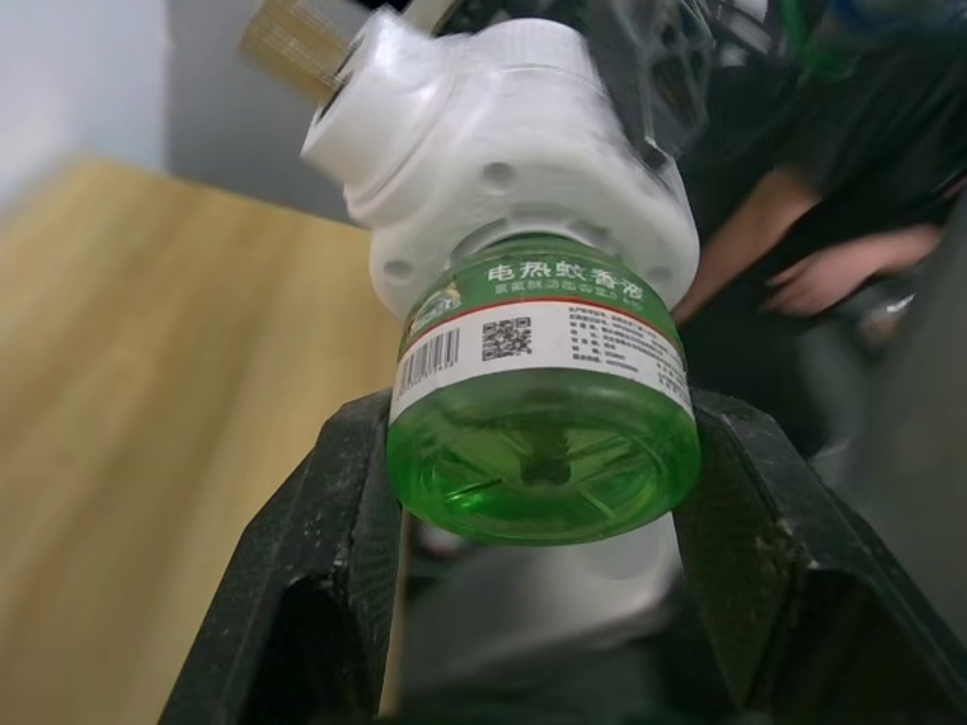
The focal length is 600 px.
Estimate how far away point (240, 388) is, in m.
0.359
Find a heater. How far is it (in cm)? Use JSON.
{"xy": [514, 168], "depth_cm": 8.8}
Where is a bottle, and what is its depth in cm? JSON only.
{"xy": [541, 408], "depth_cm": 6.5}
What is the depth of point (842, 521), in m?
0.061
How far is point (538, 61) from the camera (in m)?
0.097
